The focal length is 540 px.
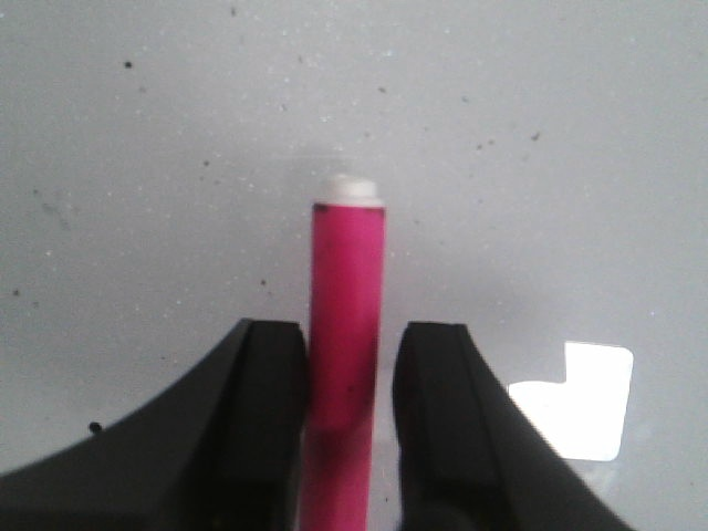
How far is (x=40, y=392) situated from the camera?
12.7cm

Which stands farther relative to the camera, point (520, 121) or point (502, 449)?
point (520, 121)

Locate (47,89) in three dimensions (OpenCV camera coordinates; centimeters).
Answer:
(-6.8, -3.4, 12.1)

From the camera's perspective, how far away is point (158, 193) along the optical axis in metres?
0.123

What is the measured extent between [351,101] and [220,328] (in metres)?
0.060

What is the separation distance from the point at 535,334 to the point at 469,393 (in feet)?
0.141

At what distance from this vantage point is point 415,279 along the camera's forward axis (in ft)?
0.412

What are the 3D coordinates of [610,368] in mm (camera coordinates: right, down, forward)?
(60, 30, 128)

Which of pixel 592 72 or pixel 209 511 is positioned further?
pixel 592 72

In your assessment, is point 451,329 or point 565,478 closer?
point 565,478

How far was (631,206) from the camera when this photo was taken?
12.5 cm

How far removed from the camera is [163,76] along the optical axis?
121 mm

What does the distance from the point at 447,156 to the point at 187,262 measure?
0.064 meters

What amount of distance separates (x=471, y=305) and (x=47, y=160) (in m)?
0.102

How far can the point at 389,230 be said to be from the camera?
4.90 inches

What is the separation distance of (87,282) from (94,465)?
6.8 cm

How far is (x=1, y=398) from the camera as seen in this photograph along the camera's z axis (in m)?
0.127

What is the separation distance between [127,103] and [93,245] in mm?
33

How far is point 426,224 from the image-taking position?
4.90 inches

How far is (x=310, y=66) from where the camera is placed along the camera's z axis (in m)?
0.121

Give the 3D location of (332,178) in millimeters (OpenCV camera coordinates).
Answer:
(-5, -13, 114)
